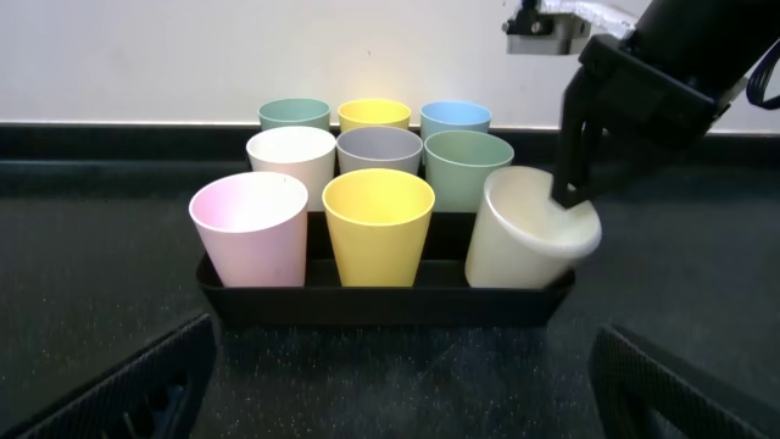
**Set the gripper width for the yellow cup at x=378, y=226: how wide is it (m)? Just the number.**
0.068

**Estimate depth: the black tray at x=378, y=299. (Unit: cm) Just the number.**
27.7

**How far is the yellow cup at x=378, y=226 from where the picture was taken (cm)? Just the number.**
24.9

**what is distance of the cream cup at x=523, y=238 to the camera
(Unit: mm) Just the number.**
256

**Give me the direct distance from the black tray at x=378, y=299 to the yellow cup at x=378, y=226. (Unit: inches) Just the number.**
2.3

